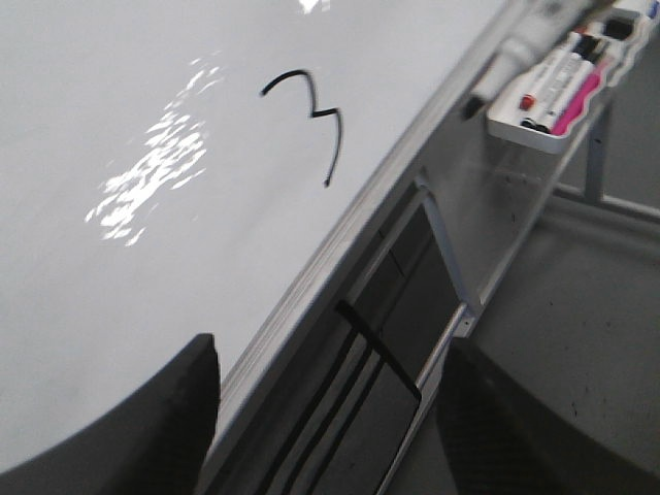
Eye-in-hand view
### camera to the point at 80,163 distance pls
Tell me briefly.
27.7cm.

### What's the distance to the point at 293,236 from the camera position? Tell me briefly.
Estimated at 32.8cm.

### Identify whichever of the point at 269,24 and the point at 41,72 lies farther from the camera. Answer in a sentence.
My answer is the point at 269,24.

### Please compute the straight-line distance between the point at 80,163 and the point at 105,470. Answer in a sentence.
It comes to 24.8cm.

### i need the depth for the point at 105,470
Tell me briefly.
About 6.3cm.

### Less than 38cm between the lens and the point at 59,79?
yes

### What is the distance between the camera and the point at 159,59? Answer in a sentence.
I'd estimate 29.5cm.

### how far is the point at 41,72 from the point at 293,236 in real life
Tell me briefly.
roughly 16.5cm

